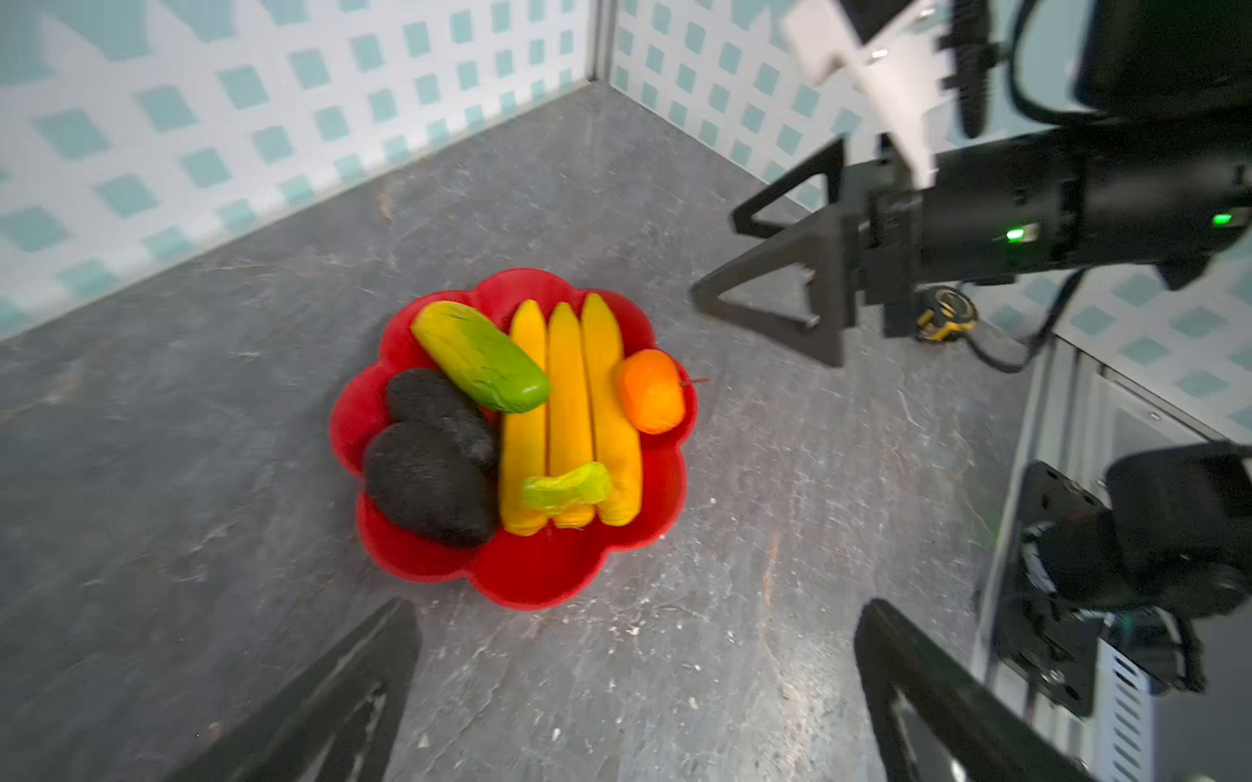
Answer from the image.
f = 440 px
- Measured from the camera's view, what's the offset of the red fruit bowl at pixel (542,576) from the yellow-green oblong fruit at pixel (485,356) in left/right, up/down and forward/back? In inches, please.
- Right 1.8 in, down 5.1 in, back 1.2 in.
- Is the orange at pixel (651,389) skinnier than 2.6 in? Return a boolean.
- True
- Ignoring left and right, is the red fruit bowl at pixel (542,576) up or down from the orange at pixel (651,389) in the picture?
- Down.
